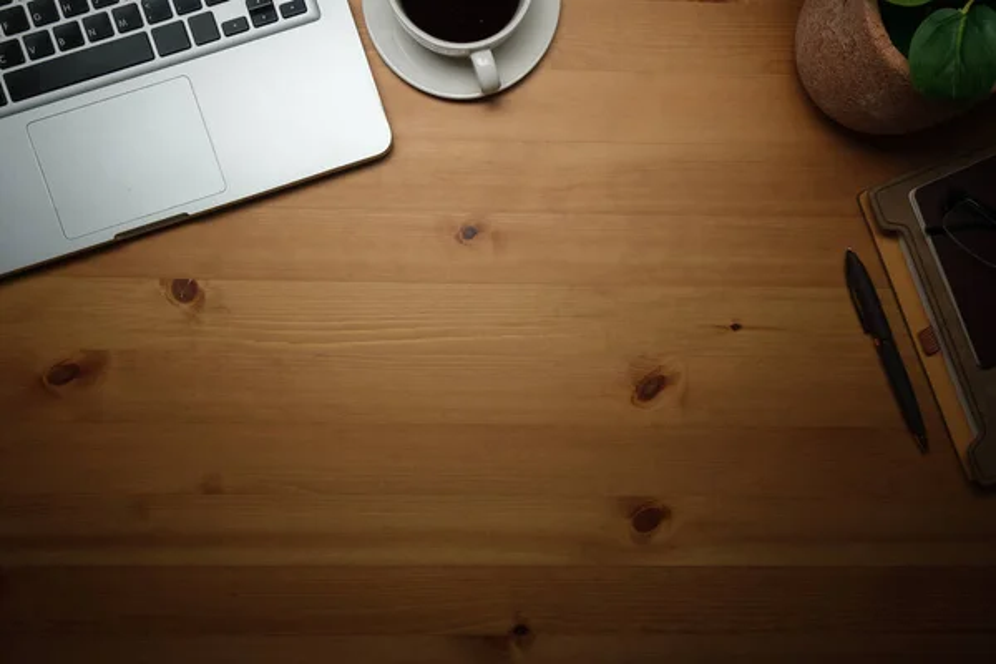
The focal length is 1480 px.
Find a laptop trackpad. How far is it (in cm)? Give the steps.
Position in the image: (126, 158)
Edge pixels: (45, 180), (208, 136)
Apparent size = √((208 - 45)² + (180 - 136)²) = 169 px
Actual size ≈ 10.5 cm
Depth = focal length × actual size / apparent size = 1480 × 10.5 / 169 = 92.0 cm
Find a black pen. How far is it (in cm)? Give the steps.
Position in the image: (883, 344)
Edge pixels: (847, 251), (925, 450)
Apparent size = √((925 - 847)² + (450 - 251)²) = 214 px
Actual size ≈ 13.7 cm
Depth = focal length × actual size / apparent size = 1480 × 13.7 / 214 = 94.7 cm
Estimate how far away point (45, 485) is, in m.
0.927
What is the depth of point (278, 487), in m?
0.932
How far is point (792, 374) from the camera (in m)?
0.950
